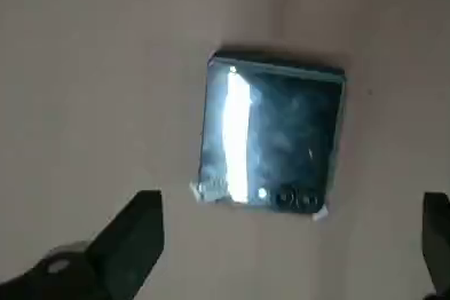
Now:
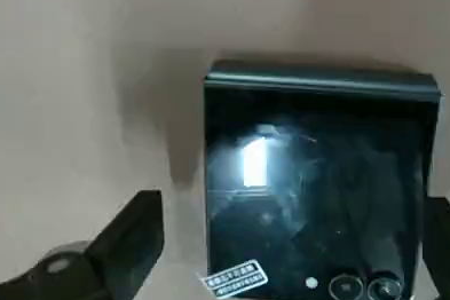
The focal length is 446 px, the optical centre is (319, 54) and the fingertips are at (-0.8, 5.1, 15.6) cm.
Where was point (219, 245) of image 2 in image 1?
[207, 166]
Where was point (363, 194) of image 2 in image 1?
[298, 138]
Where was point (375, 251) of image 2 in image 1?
[303, 174]
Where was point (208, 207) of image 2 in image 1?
[203, 143]
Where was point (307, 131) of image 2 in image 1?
[268, 98]
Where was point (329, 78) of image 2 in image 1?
[283, 67]
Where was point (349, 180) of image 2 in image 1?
[291, 129]
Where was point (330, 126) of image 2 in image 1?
[281, 96]
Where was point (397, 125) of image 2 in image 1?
[319, 96]
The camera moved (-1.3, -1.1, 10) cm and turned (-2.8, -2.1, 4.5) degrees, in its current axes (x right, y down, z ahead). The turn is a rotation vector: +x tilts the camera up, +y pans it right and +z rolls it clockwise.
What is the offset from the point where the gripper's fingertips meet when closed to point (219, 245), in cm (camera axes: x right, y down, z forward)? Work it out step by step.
In image 1: (207, 166)
Lens distortion: small
With the camera's turn undone = (207, 166) rotated by (2.8, 2.1, -4.5) degrees = (233, 150)
Parallax in y = 150 - 245 = -95 px
Pixels from centre = 150 - 54 = 96 px
Depth = (focal length * move down - pixels from centre * move ahead) / parallax = (446 * (-1.1) - 96 * 10) / (-95) = (-490.6 - 960) / (-95) = -1450.6 / (-95) = 15.3 cm
Right of the camera = (x - centre x) * depth / focal length = (219 - 319) * 15.3 / 446 = -3.4 cm
Down from the camera = (y - centre y) * depth / focal length = (245 - 54) * 15.3 / 446 = 6.6 cm
From the fingertips = (right, down, depth) - fingertips = (-3.4, 6.6, 15.3) - (-0.8, 5.1, 15.6) = (-2.6, 1.5, -0.3) cm
Would the fingertips close on that exact spot? maybe
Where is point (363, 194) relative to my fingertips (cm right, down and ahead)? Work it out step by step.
In image 1: (298, 138)
Lens distortion: small
With the camera's turn undone = (298, 138) rotated by (2.8, 2.1, -4.5) degrees = (320, 116)
Parallax in y = 116 - 194 = -78 px
Pixels from centre = 116 - 54 = 62 px
Depth = (focal length * move down - pixels from centre * move ahead) / parallax = (446 * (-1.1) - 62 * 10) / (-78) = (-490.6 - 620) / (-78) = -1110.6 / (-78) = 14.2 cm
Right of the camera = (x - centre x) * depth / focal length = (363 - 319) * 14.2 / 446 = 1.4 cm
Down from the camera = (y - centre y) * depth / focal length = (194 - 54) * 14.2 / 446 = 4.5 cm
From the fingertips = (right, down, depth) - fingertips = (1.4, 4.5, 14.2) - (-0.8, 5.1, 15.6) = (2.2, -0.6, -1.4) cm
Would the fingertips close on that exact spot? maybe
